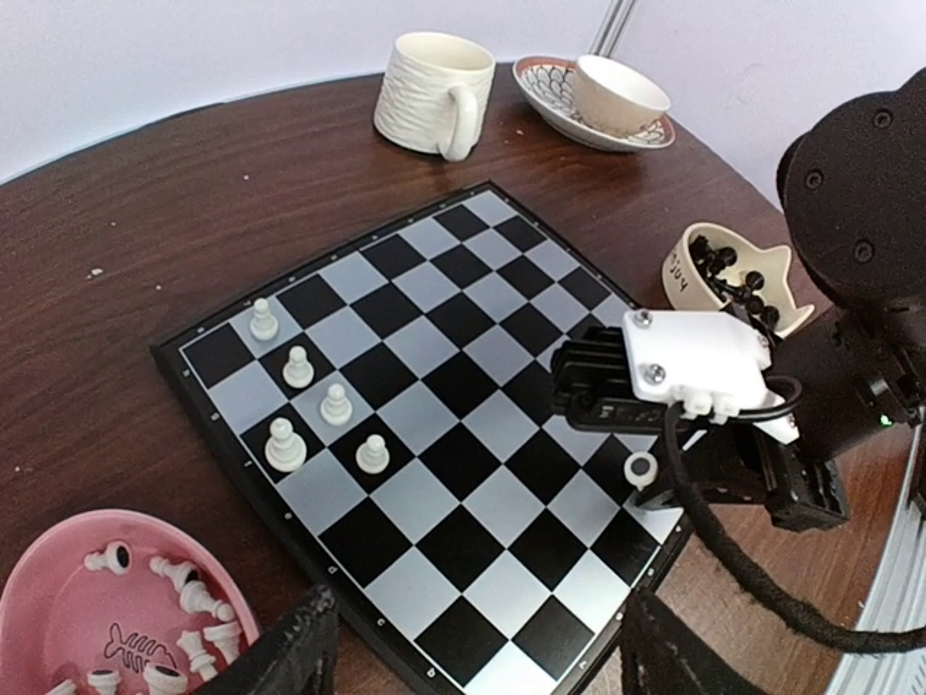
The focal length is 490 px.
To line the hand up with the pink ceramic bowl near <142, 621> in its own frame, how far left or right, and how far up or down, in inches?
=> 6.0 inches to the left, 3.4 inches down
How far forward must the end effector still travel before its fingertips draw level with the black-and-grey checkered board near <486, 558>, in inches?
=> 3.9 inches
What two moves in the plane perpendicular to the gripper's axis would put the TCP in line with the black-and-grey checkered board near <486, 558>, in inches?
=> 0.1 inches to the right, 3.5 inches down
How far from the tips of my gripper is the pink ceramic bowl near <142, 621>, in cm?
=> 17.9 centimetres
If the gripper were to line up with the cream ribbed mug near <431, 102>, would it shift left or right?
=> left
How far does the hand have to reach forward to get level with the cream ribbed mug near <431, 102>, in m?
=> 0.355 metres
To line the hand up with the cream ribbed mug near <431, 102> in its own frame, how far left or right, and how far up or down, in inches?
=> 1.6 inches to the left, 5.2 inches up
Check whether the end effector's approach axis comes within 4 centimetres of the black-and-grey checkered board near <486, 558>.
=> nope
